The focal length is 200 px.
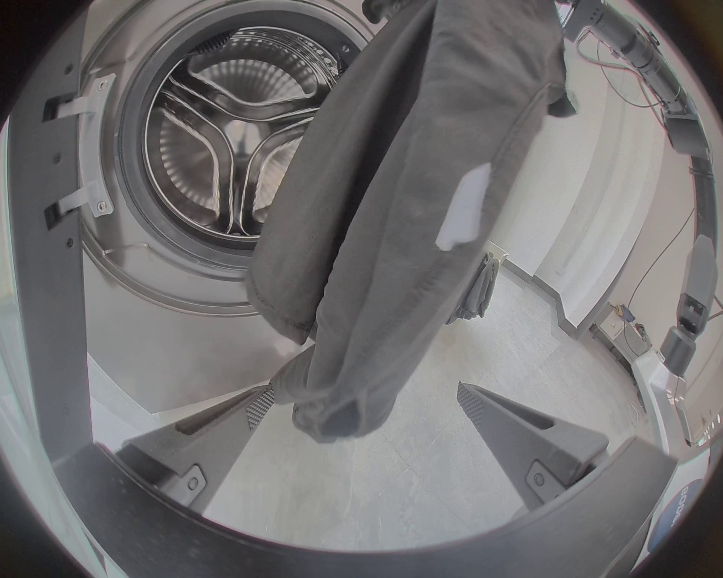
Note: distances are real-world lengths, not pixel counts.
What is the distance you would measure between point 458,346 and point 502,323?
0.483 m

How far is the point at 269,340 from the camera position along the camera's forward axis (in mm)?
328

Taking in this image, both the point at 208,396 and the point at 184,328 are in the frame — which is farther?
the point at 208,396

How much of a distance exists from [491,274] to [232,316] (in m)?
0.668

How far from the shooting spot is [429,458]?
350 millimetres

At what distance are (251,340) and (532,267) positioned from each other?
258.6 cm

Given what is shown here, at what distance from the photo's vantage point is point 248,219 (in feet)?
1.495

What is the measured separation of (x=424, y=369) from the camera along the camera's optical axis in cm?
57.1

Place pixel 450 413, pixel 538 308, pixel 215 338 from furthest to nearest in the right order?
pixel 538 308
pixel 450 413
pixel 215 338

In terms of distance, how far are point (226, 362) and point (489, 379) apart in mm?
788

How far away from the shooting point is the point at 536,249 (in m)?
1.666

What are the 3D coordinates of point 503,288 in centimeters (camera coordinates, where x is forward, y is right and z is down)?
(140.2, 116.9, 0.2)

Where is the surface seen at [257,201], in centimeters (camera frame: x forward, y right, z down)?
(44.2, -26.9, -22.3)

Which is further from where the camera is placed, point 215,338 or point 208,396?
point 208,396

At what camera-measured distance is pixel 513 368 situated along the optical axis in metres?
0.663

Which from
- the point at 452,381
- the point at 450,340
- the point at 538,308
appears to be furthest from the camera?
the point at 538,308

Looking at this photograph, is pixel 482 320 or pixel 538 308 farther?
pixel 538 308

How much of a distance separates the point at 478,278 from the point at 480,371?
1.153ft

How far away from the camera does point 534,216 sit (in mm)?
1568

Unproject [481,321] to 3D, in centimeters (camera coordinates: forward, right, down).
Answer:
(89.2, 60.7, 16.8)

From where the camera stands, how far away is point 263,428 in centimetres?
32.4

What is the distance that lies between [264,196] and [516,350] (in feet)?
3.889

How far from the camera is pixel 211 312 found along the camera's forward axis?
22.4 cm
